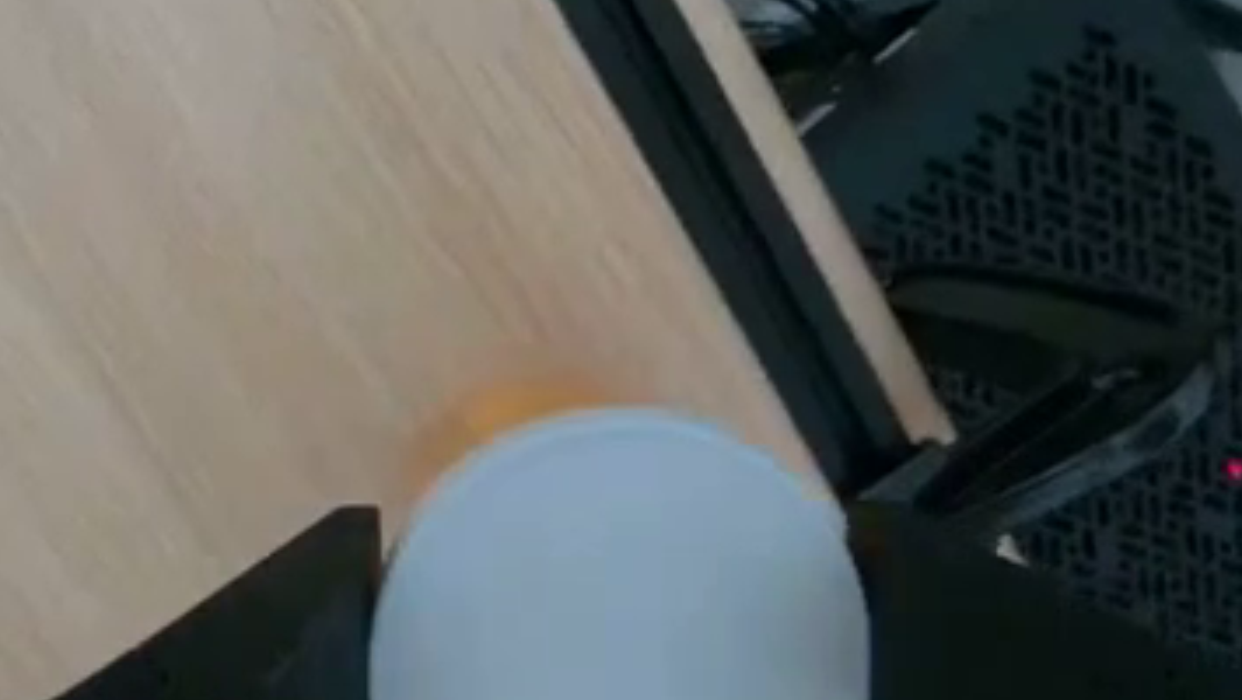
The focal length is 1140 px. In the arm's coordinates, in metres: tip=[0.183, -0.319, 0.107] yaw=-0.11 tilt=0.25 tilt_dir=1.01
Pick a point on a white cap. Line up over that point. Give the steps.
White cap: at (621, 607)
Spot straight below the gripper: (608, 544)
Offset right in the image: about -0.002 m
Offset up in the image: about -0.001 m
Image right, in the arm's axes = (cos(yaw), sin(yaw)) = (cos(-0.11), sin(-0.11)) = (0.994, -0.110)
Image up, in the arm's axes = (-sin(yaw), cos(yaw)) = (0.110, 0.994)
Move = offset right * image right + offset up * image up = -0.002 * (0.994, -0.110) + (-0.001) * (0.110, 0.994) = (-0.002, -0.001) m
New position = tip + move = (0.183, -0.319) + (-0.002, -0.001) = (0.181, -0.320) m
Length of the move = sqrt((-0.002)^2 + (-0.001)^2) = 0.002 m
Lined up already (within 0.02 m)? 0.002 < 0.02, so yes
